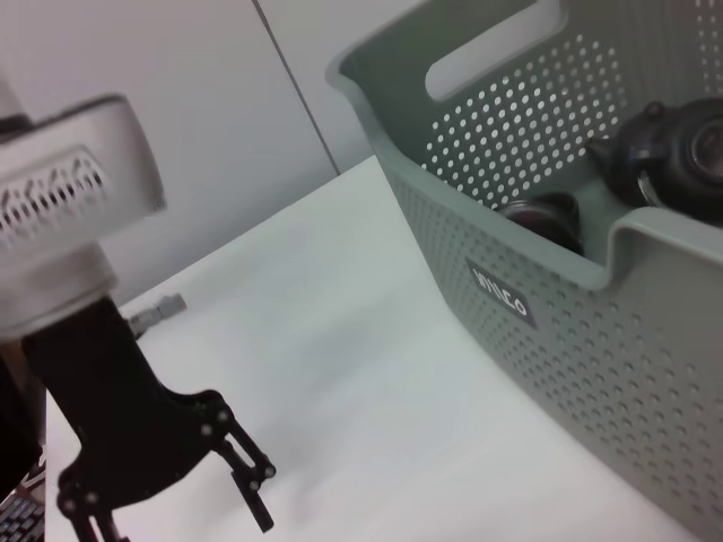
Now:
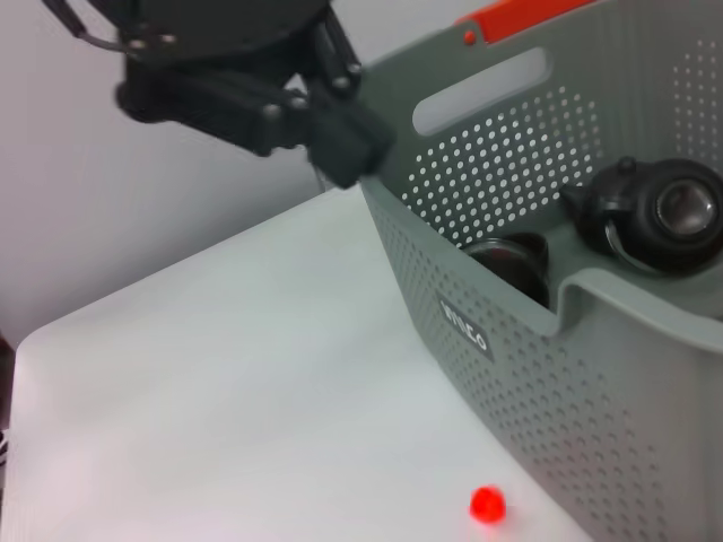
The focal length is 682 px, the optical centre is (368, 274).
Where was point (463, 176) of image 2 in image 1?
[483, 140]
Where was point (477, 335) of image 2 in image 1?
[515, 301]
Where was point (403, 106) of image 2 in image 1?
[415, 72]
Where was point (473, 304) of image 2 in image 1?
[509, 266]
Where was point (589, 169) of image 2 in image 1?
[614, 121]
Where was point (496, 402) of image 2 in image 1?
[541, 370]
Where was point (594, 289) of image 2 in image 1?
[649, 229]
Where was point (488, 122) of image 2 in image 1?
[505, 80]
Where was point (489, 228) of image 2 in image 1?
[514, 192]
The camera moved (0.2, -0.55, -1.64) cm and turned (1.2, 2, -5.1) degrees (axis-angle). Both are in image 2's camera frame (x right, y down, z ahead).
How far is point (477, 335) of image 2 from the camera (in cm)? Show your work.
Same point in image 1: (515, 301)
Lens distortion: small
Corrected for the turn = (515, 301) rotated by (-1.2, -2, 5.1) degrees = (487, 327)
Disparity in x = 487 - 477 = 10 px
Pixels from centre = 487 - 368 = 119 px
Depth = (focal length × move right - pixels from centre × move ahead) / disparity = (682 × 0.2 - 119 × (-1.64)) / 10 = (136.4 - (-195.16)) / 10 = 331.56 / 10 = 33.2 cm
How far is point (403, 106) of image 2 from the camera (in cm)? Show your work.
Same point in image 1: (415, 72)
Lens distortion: small
Corrected for the turn = (415, 72) rotated by (-1.2, -2, 5.1) degrees = (408, 92)
Disparity in y = 92 - 106 = -14 px
Pixels from centre = 92 - 274 = -182 px
Depth = (focal length × move down - pixels from centre × move ahead) / disparity = (682 × (-0.55) - (-182) × (-1.64)) / (-14) = (-375.1 - 298.48) / (-14) = -673.58 / (-14) = 48.1 cm
